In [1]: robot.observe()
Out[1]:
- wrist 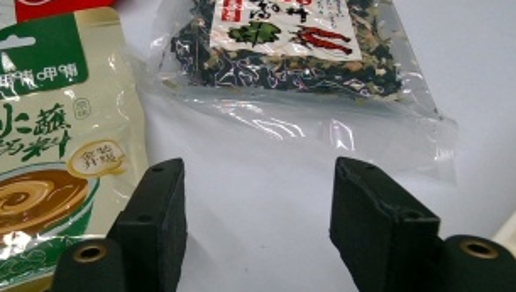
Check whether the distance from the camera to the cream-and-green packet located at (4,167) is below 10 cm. No.
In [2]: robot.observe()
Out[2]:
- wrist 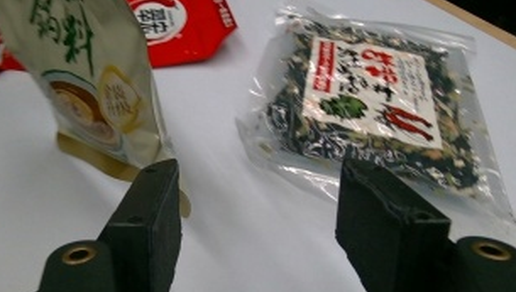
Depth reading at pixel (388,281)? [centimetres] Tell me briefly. Roughly 7.9 cm.
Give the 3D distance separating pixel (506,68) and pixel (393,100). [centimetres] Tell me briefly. Roughly 16.5 cm in a straight line.
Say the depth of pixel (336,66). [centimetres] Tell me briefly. 30.9 cm or so.
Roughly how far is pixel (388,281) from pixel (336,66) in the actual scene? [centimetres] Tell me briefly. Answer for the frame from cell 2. They're about 25.1 cm apart.
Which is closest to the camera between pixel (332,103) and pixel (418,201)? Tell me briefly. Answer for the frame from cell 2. Pixel (418,201) sits closer.
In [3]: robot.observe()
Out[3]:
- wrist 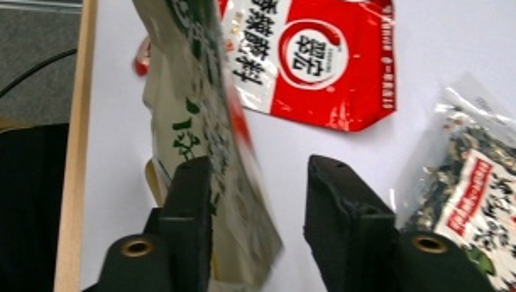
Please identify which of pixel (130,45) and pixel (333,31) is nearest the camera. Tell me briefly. Pixel (130,45), it seems.
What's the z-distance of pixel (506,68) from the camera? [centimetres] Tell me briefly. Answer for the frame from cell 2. The camera is 37.6 cm from pixel (506,68).
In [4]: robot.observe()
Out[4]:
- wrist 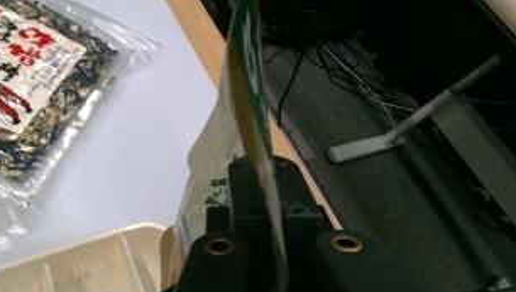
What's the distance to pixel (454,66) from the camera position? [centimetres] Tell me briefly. It's roughly 181.5 cm from the lens.
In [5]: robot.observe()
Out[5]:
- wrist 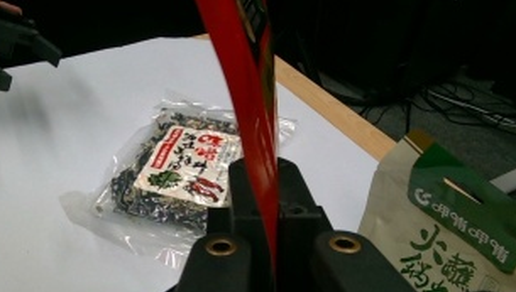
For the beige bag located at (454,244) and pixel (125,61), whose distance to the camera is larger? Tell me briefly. Pixel (125,61) is farther.
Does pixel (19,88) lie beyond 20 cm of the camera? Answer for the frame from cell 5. Yes.
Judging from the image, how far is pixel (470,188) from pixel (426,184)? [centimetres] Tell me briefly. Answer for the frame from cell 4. Roughly 33.9 cm in a straight line.
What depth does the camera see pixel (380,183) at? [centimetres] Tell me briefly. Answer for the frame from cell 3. Somewhere near 29.2 cm.
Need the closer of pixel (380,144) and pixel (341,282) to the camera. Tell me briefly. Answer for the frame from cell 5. It looks like pixel (341,282) is nearer.
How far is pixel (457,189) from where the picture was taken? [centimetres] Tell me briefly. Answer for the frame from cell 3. 28.1 cm from the camera.
